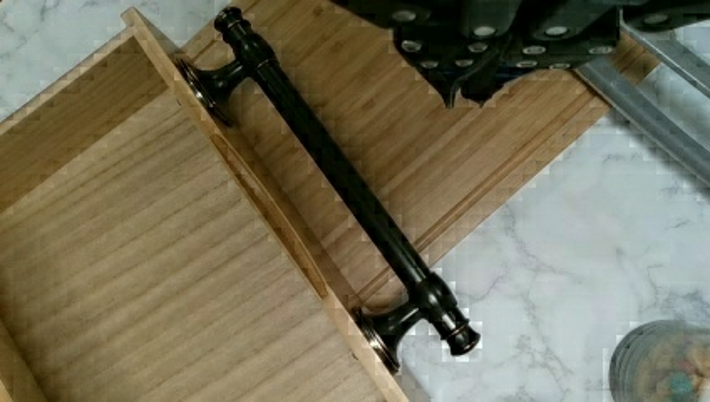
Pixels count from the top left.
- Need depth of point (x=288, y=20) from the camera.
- about 45.4 centimeters
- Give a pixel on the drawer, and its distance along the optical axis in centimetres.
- (x=126, y=252), 43.9 centimeters
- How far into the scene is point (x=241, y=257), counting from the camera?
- about 43.0 centimeters
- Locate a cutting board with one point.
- (x=436, y=151)
